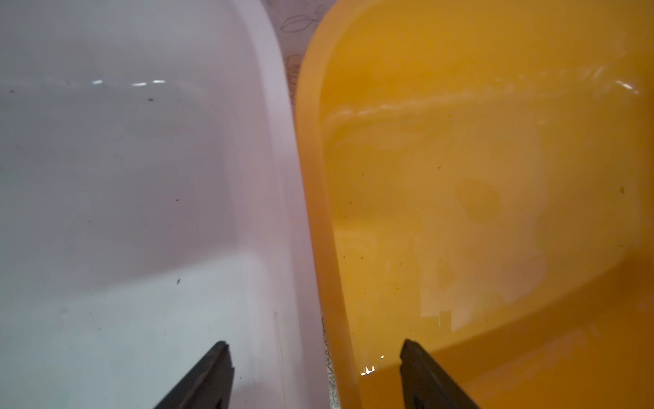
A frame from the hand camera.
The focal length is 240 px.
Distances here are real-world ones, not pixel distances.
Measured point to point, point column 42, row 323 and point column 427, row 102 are 0.24m apart.
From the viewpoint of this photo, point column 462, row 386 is 0.18m away.
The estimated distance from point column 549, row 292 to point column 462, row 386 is 0.11m.
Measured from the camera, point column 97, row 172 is 0.11m away.
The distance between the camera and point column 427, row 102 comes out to 0.16m.
